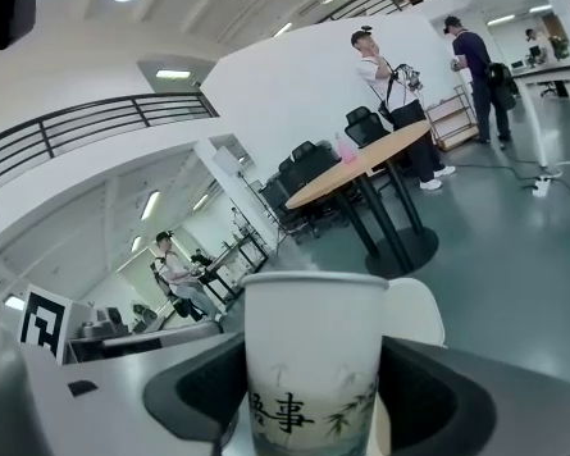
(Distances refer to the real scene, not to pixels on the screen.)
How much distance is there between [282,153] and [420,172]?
93.77 inches

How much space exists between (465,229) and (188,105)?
4.707 meters

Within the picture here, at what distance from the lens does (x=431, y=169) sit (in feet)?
5.112

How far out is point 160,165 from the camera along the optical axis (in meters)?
3.343

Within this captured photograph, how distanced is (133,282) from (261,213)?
5.934 metres

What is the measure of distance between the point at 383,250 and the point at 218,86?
404.9 cm

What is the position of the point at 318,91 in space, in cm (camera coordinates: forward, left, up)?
(263.6, -45.2, 209.0)

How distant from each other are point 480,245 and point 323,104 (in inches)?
111.18

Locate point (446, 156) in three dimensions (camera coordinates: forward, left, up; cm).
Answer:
(194.1, -203.0, 97.4)

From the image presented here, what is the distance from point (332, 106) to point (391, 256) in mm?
2497

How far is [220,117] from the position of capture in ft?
11.772

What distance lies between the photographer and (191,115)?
3.504 m

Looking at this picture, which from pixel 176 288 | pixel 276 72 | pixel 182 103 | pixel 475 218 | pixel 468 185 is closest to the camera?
pixel 475 218

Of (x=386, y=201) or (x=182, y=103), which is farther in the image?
(x=182, y=103)

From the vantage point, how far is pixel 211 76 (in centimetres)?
323.7

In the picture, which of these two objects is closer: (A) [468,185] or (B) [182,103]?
(A) [468,185]

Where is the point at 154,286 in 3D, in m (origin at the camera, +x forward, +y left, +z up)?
(6.362, 4.842, -2.021)

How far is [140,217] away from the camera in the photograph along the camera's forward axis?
13.330ft

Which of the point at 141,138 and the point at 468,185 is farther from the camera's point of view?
the point at 141,138

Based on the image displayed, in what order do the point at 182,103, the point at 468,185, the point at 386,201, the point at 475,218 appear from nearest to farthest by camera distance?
1. the point at 475,218
2. the point at 468,185
3. the point at 386,201
4. the point at 182,103

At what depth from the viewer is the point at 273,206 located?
3129mm

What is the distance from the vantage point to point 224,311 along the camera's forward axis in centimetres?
251.3

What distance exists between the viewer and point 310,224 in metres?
2.763
